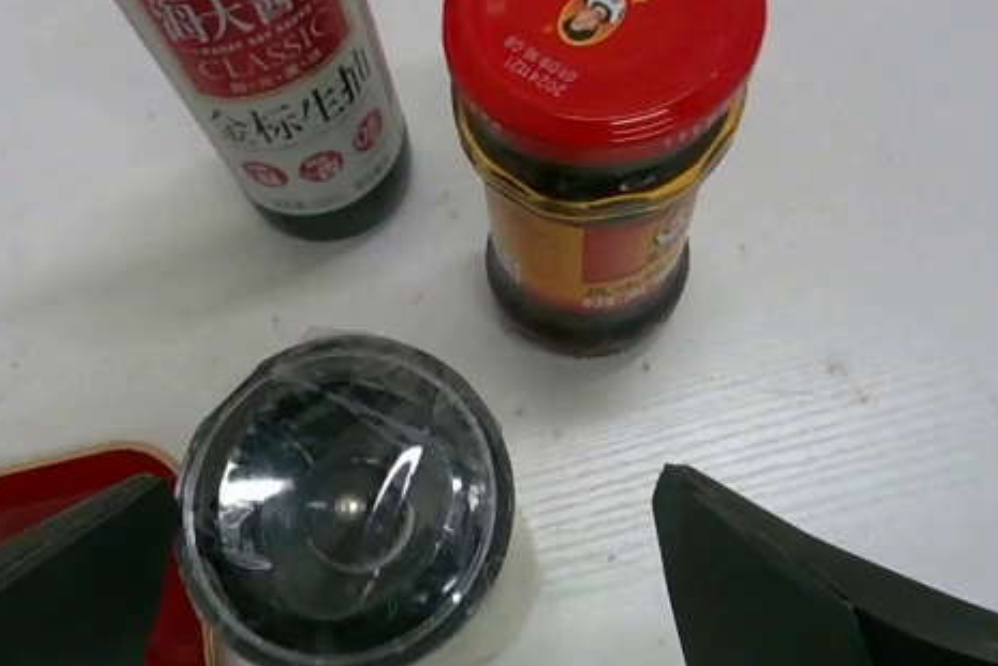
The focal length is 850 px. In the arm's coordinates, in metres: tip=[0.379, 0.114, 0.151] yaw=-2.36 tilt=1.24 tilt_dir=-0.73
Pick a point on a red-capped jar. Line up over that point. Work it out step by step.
Red-capped jar: pixel (604, 9)
Going straight down, the gripper lands at: (411, 490)
Offset right in the picture ≈ 0.041 m
Offset up in the picture ≈ 0.095 m
Picture right, in the arm's axes = (cos(yaw), sin(yaw)) = (cos(-2.36), sin(-2.36)) = (-0.710, -0.704)
Picture up, in the arm's axes = (-sin(yaw), cos(yaw)) = (0.704, -0.710)
Move = offset right × picture right + offset up × picture up = 0.041 × (-0.710, -0.704) + 0.095 × (0.704, -0.710) = (0.038, -0.096) m
New position = tip + move = (0.379, 0.114) + (0.038, -0.096) = (0.417, 0.018) m
Distance to move = √(0.038² + (-0.096)²) = 0.103 m
Lined up to begin with (within 0.02 m)? 0.103 ≥ 0.02, so no
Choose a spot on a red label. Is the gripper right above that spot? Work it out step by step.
Red label: pixel (247, 9)
Going straight down, the gripper lands at: (411, 490)
Offset right in the picture ≈ -0.041 m
Offset up in the picture ≈ 0.121 m
Picture right, in the arm's axes = (cos(yaw), sin(yaw)) = (cos(-2.36), sin(-2.36)) = (-0.710, -0.704)
Picture up, in the arm's axes = (-sin(yaw), cos(yaw)) = (0.704, -0.710)
Move = offset right × picture right + offset up × picture up = -0.041 × (-0.710, -0.704) + 0.121 × (0.704, -0.710) = (0.114, -0.057) m
New position = tip + move = (0.379, 0.114) + (0.114, -0.057) = (0.493, 0.057) m
Distance to move = √(0.114² + (-0.057)²) = 0.127 m
Lined up (within 0.02 m)? 0.127 ≥ 0.02, so no
